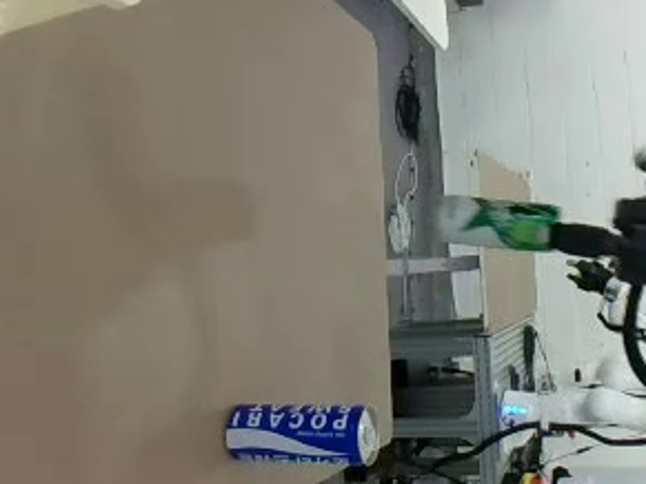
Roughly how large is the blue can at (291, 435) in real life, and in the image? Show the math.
True span ~ 13.5 cm
Edges: (227, 435), (376, 435)
Span in the image = 376 - 227 = 149 px
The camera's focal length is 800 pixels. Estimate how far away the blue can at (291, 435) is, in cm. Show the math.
Distance from the camera = focal length * true span / span in the image = 800 * 13.5 / 149 = 72.5 cm
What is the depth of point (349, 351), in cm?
100.3
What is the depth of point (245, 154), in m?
0.762
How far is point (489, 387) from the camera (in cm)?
262.7
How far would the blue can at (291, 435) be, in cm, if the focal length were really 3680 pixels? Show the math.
Distance from the camera = focal length * true span / span in the image = 3680 * 13.5 / 149 = 333.4 cm
